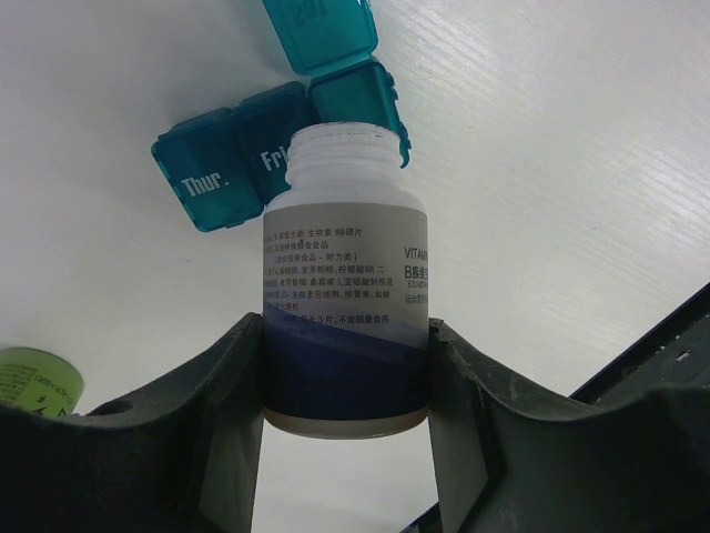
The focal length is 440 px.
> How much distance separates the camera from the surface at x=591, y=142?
The camera is 18.2 cm from the surface at x=591, y=142.
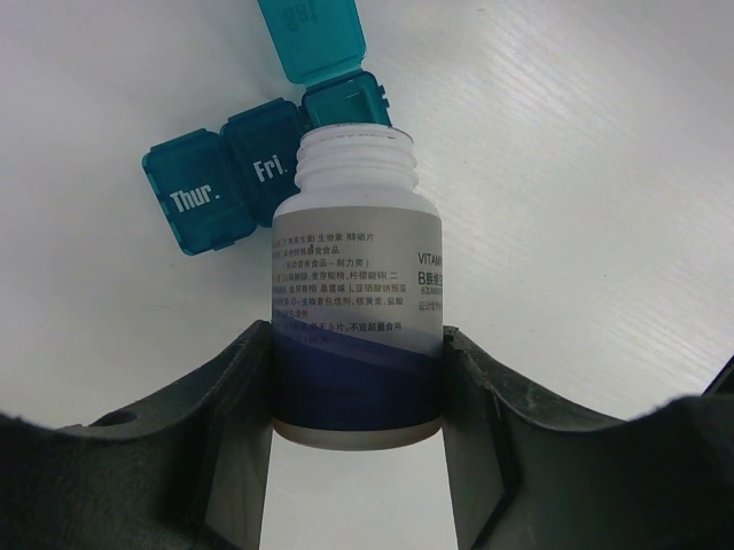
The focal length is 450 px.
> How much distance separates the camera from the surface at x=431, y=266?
The camera is 12.1 cm from the surface at x=431, y=266.
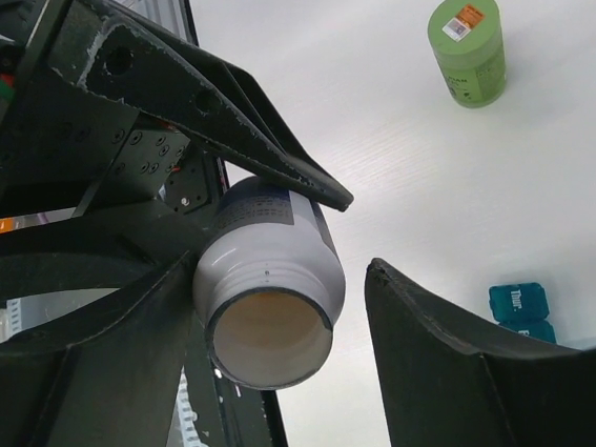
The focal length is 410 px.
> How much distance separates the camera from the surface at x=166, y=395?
The camera is 11.5 cm from the surface at x=166, y=395.
